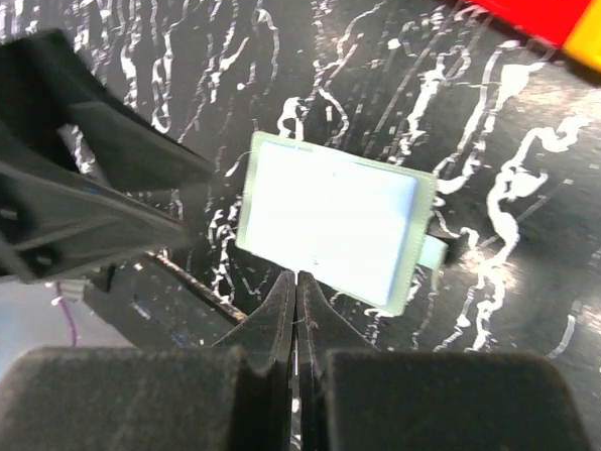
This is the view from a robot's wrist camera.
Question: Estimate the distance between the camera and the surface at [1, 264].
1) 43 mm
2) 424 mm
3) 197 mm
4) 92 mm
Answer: 3

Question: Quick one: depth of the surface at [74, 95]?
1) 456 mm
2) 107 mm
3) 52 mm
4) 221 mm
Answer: 4

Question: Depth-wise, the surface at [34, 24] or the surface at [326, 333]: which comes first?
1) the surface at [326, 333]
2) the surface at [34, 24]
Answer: 1

